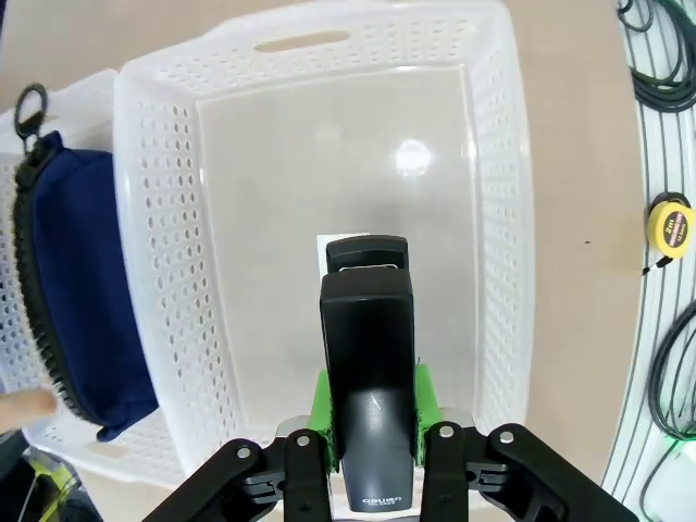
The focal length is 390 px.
Q1. quick check: the yellow tape measure near [671, 226] or the desk stapler near [368, 402] closer to cam?
A1. The desk stapler

Q2. From where this photo was taken, how far away is pixel [77, 296]?
A2. About 22.2 centimeters

Q3. which is deeper pixel [114, 139] or pixel [434, 111]
A3. Pixel [434, 111]

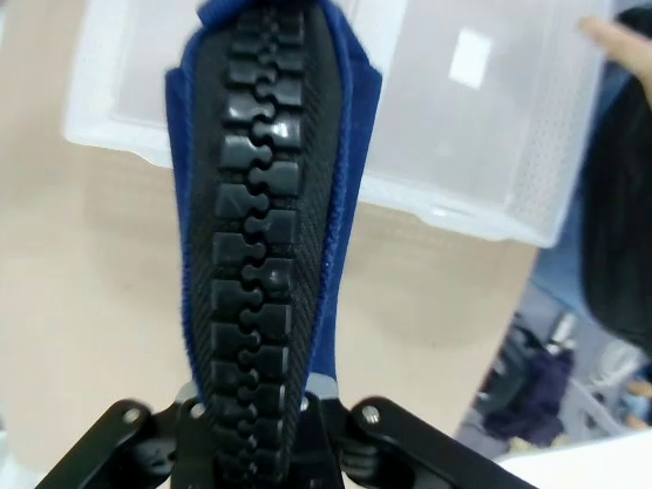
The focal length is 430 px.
Q4. quick check: pixel [270, 182] or pixel [419, 19] closer to cam?
A4. Pixel [270, 182]

Q5. From where this photo was taken, how far away is the black zip near [255, 230]?
A5. About 6.2 centimeters

Q6. which is deeper pixel [623, 178] or pixel [290, 418]
A6. Pixel [623, 178]

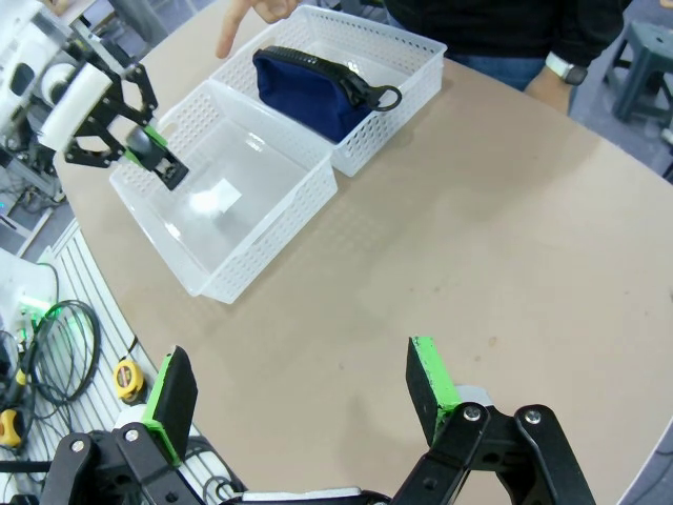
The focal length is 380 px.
Q7. quick check: pixel [481, 418] or pixel [554, 118] closer to cam?
A7. Pixel [481, 418]

Q8. From where this photo was taken, how far away is pixel [457, 274]?
A8. About 39.1 centimeters

Q9. which is deeper pixel [543, 109] or pixel [468, 362]
A9. Pixel [543, 109]

